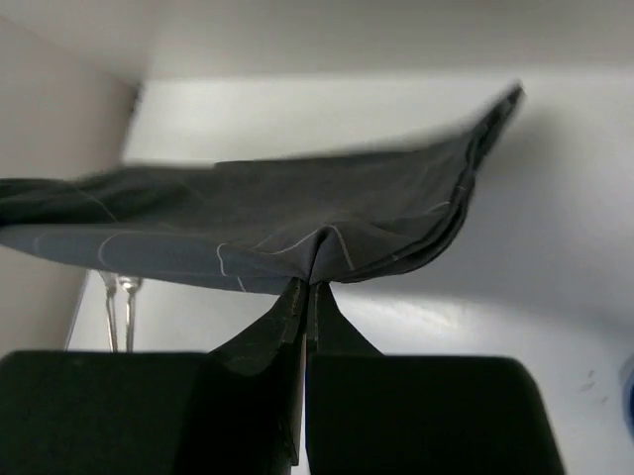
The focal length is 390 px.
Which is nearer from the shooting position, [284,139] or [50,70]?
[284,139]

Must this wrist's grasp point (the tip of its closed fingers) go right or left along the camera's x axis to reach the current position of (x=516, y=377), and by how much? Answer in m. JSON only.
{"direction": "right", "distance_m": 0.022}

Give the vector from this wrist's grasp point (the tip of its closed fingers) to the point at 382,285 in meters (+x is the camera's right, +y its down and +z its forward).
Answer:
(0.071, 0.039, 0.295)

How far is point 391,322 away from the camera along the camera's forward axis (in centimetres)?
43.2

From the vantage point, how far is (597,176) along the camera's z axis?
361 mm

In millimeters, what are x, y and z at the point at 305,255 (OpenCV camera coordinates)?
(-8, 8, 150)

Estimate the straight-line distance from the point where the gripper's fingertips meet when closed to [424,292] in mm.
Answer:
296

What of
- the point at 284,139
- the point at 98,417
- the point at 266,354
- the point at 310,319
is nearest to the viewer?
the point at 98,417

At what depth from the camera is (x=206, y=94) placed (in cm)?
66.6

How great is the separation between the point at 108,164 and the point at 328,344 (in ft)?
2.888

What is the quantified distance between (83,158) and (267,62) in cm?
46.6

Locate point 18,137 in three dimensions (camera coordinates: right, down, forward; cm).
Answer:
(-54.2, -17.2, 67.8)

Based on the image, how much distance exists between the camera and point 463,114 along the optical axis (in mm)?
434

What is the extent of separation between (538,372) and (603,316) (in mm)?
76

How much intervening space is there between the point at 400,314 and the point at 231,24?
404mm

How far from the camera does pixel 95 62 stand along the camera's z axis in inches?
29.23

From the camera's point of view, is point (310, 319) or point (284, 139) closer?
point (310, 319)

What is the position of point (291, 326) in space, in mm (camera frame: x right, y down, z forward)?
(-8, 22, 94)

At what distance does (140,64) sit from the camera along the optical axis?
696mm

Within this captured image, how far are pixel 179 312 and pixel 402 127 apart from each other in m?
0.428

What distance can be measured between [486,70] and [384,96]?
4.75 inches

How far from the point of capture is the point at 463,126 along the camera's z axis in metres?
0.432

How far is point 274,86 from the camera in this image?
588 mm

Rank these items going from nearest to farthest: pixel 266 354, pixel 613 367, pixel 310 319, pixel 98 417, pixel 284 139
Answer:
pixel 98 417
pixel 266 354
pixel 310 319
pixel 613 367
pixel 284 139

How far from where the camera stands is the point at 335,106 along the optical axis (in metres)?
0.524

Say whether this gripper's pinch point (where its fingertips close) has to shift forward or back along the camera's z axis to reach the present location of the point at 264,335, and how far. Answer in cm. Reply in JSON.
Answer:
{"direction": "back", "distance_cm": 6.2}

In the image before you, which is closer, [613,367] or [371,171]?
[613,367]
